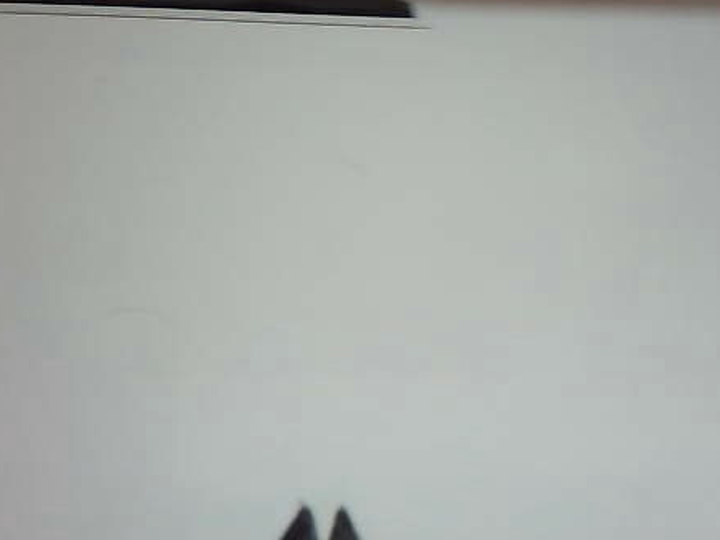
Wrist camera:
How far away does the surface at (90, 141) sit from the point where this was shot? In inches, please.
Roughly 15.2 inches.
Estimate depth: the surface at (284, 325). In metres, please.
I'd say 0.288 metres.
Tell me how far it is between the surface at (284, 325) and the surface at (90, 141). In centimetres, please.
Best guess: 17.1 centimetres.
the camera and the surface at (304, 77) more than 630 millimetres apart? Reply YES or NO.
NO.
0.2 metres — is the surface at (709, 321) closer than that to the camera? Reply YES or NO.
NO.
